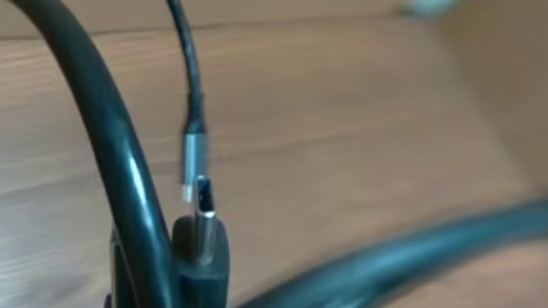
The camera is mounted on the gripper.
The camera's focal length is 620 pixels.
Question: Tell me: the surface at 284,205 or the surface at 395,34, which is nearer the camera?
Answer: The surface at 284,205.

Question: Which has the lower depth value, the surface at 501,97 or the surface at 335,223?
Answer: The surface at 335,223.

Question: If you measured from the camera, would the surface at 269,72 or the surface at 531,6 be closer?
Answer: The surface at 269,72.

